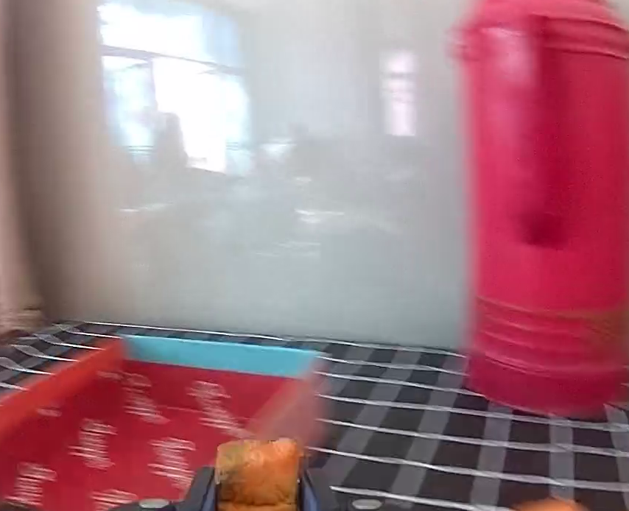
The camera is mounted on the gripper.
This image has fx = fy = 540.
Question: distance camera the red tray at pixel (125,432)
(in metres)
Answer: 0.361

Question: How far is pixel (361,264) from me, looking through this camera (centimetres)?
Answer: 55.9

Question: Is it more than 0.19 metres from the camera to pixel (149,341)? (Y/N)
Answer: Y

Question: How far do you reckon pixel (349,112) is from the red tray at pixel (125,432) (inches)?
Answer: 14.5

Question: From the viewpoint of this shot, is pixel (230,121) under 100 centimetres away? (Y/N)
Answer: Y

